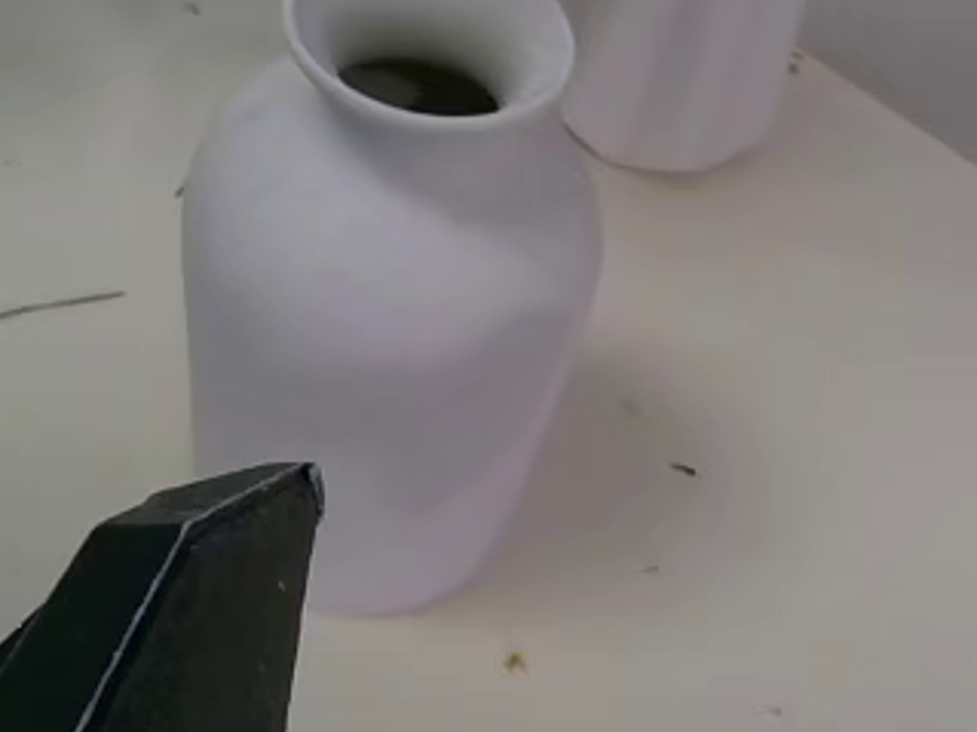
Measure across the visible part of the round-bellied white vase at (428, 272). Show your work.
Real size ≈ 7.4 cm
Opposite edges: (185, 272), (598, 272)
Size in pixels = 598 − 185 = 413 px
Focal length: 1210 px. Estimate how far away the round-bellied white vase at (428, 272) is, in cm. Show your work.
Depth = focal length × real size / size in pixels = 1210 × 7.4 / 413 = 21.7 cm
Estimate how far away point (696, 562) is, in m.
0.31
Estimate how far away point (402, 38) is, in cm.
21.5
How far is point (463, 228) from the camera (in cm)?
20.8
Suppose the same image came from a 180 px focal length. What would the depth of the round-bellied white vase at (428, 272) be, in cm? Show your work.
Depth = focal length × real size / size in pixels = 180 × 7.4 / 413 = 3.2 cm
